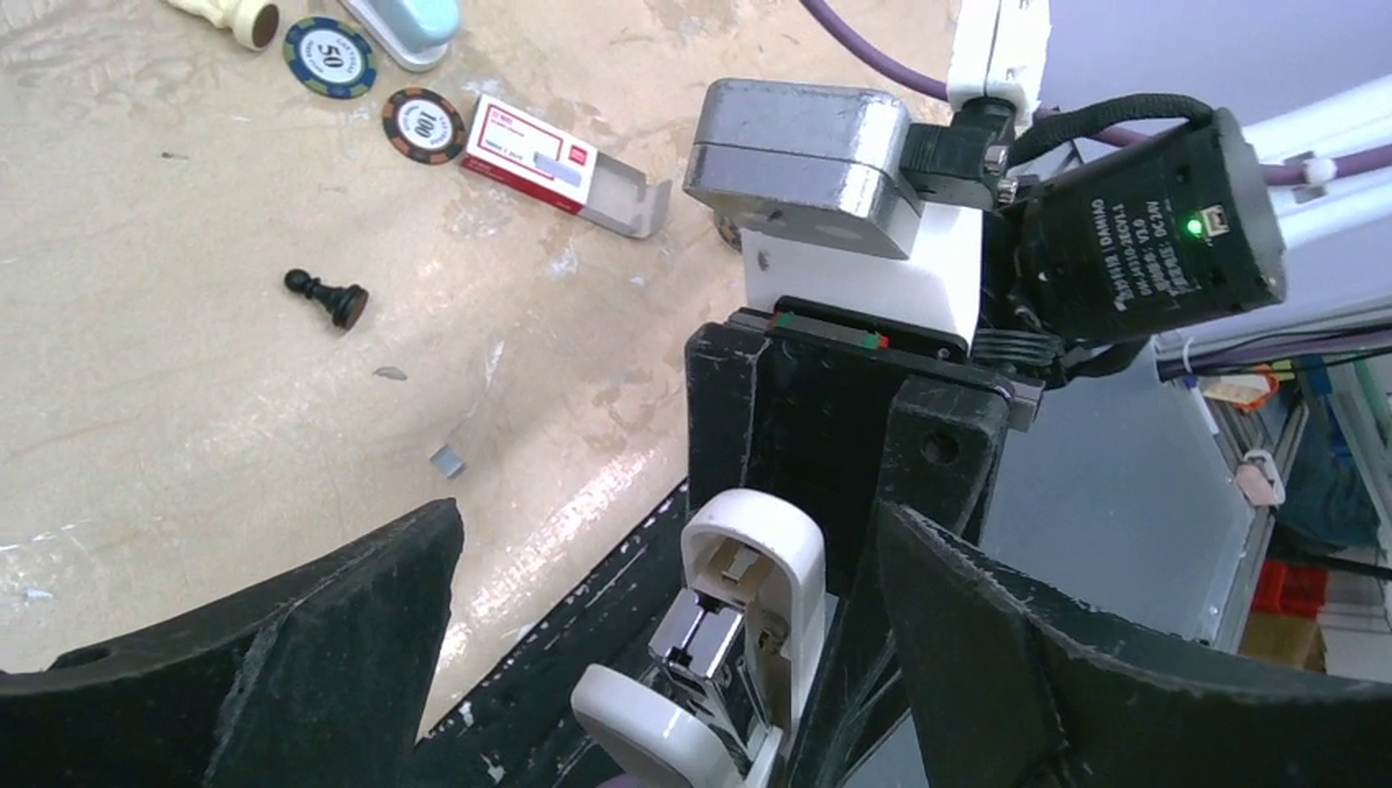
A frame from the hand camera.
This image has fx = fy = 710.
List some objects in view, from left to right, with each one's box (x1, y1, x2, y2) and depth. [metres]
1. blue poker chip: [282, 16, 378, 100]; 0.335 m
2. black chess pawn: [284, 269, 369, 330]; 0.308 m
3. black poker chip: [381, 87, 466, 166]; 0.355 m
4. red and white box: [461, 95, 671, 238]; 0.375 m

